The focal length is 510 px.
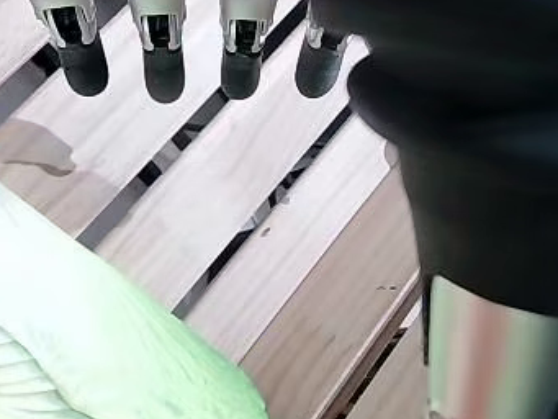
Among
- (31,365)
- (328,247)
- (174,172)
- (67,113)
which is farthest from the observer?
(328,247)

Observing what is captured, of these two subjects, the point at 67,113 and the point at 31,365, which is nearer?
the point at 31,365

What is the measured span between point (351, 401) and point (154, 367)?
131mm

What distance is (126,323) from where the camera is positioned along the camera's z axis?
0.596 ft

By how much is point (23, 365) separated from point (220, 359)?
0.11 metres

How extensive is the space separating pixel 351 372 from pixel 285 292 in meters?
0.07

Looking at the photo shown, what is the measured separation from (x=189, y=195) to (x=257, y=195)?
46 mm

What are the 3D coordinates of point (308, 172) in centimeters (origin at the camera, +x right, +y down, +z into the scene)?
(1.7, -2.3, 31.8)

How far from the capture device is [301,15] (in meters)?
0.28

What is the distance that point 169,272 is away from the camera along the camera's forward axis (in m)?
0.27

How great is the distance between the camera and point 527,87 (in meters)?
0.05

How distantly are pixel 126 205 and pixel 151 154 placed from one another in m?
0.03

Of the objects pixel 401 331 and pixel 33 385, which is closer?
pixel 33 385

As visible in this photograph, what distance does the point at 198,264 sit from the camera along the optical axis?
0.934 ft

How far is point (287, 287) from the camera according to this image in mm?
334

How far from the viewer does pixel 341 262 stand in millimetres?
338

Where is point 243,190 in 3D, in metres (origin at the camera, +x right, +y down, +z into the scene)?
(-0.021, -0.011, 0.289)

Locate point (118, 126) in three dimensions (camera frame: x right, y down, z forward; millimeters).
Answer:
(-75, -39, 231)

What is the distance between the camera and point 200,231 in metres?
0.28

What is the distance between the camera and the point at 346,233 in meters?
0.35

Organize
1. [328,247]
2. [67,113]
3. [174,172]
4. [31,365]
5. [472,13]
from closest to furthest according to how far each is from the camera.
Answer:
1. [472,13]
2. [31,365]
3. [67,113]
4. [174,172]
5. [328,247]

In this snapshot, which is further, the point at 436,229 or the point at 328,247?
the point at 328,247

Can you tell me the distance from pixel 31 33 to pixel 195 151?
3.79 inches
